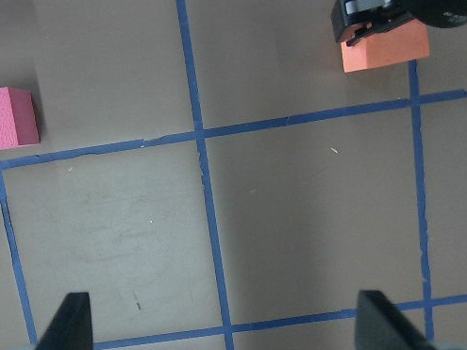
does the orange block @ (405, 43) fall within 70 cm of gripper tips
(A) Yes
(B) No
(A)
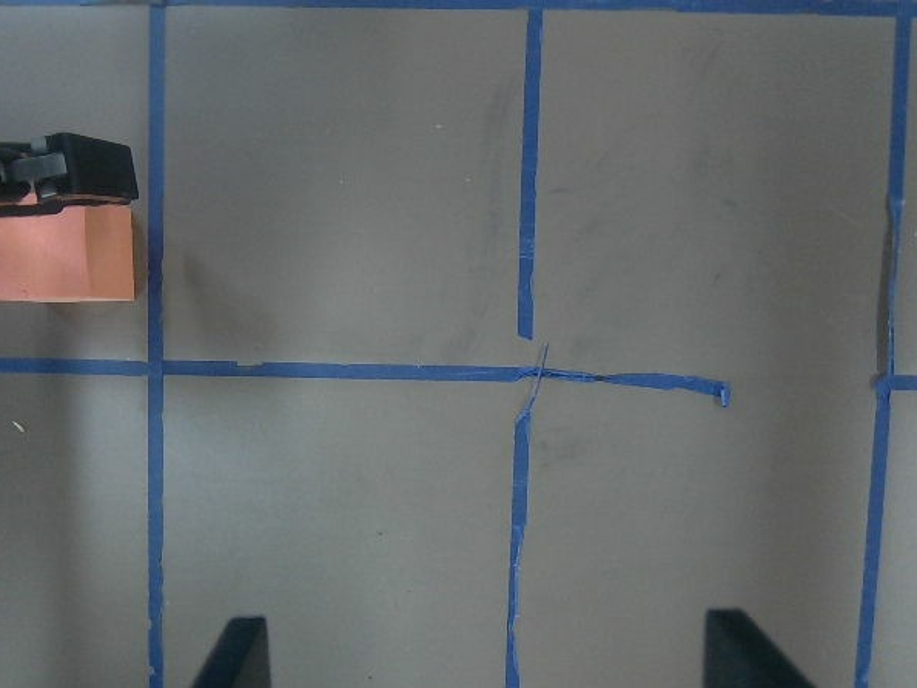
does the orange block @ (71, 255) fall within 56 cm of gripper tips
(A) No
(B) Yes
(B)
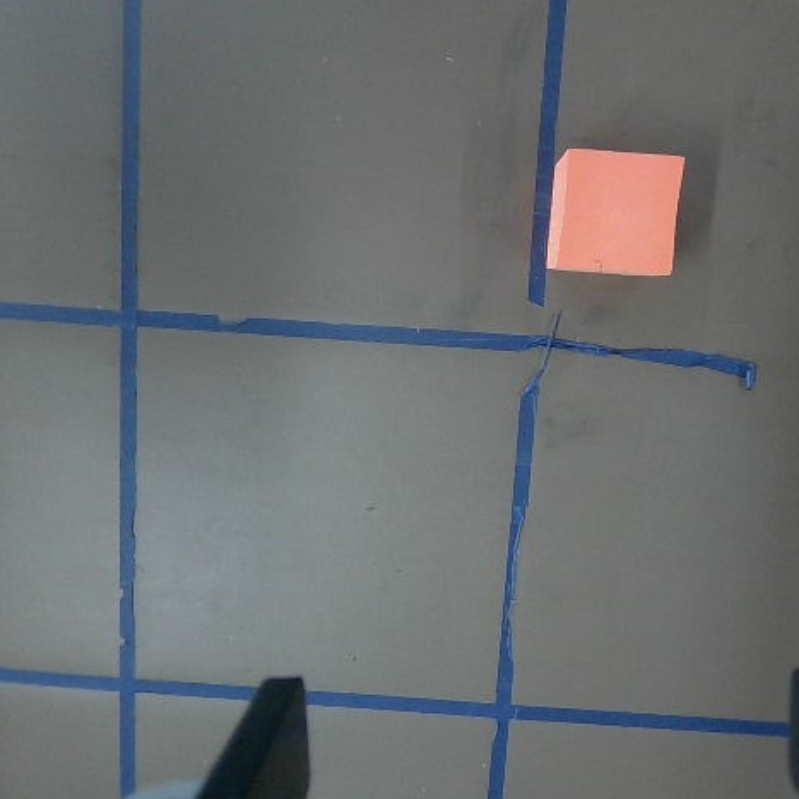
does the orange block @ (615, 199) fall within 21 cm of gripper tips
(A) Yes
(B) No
(B)
